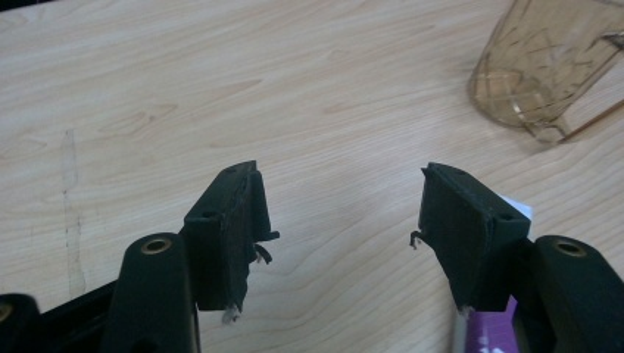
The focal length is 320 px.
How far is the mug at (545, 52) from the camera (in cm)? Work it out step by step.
Real size ≈ 7.0 cm
Edge pixels: (499, 21), (591, 84)
Size in the image = √((591 − 499)² + (84 − 21)²) = 112 px
Depth = focal length × real size / size in the image = 320 × 7.0 / 112 = 20.0 cm
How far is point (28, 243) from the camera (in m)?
0.202
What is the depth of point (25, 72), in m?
0.281
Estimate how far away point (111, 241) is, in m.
0.202
